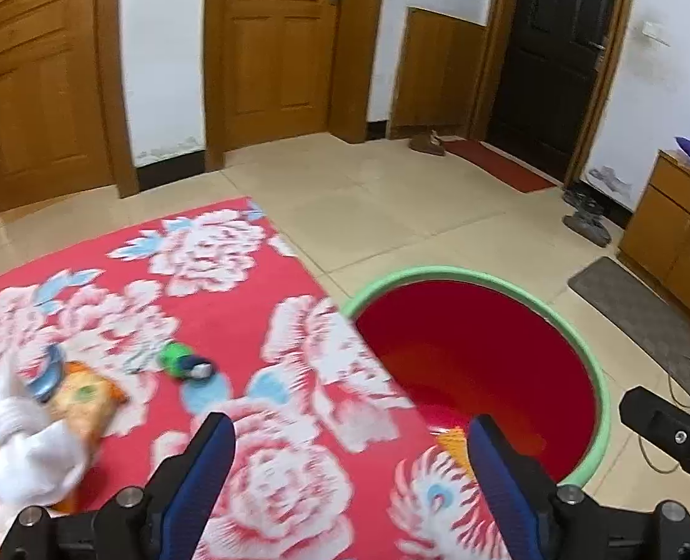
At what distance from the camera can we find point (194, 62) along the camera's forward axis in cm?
141.3

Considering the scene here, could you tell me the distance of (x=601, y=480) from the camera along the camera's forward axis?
696mm

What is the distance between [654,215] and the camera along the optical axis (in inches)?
50.11

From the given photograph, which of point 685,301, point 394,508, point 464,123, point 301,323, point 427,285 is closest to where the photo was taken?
point 394,508

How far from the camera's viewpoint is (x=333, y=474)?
19.1cm

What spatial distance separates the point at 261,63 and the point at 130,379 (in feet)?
6.727

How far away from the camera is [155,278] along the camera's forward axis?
30.8 centimetres

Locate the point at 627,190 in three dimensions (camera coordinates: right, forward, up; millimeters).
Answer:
(1643, 1773, 577)

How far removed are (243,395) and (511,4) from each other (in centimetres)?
295.3

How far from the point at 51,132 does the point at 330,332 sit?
1.961 m

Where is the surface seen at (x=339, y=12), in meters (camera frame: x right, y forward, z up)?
(-0.044, 1.875, 1.590)

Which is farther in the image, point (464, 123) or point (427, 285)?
point (464, 123)

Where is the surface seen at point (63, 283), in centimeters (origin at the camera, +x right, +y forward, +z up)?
(-26.8, 29.4, 0.4)

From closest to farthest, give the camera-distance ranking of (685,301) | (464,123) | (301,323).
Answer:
(301,323), (685,301), (464,123)

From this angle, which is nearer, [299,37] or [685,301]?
[685,301]

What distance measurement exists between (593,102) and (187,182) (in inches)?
90.28

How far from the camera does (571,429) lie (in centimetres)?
28.3

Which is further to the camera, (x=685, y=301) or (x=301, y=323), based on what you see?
(x=685, y=301)

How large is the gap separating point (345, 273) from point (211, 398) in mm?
1024

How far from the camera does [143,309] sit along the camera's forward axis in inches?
10.87

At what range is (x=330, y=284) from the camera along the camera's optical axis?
118.9 centimetres

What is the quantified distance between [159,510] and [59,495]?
0.445 feet

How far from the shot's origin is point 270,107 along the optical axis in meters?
2.027
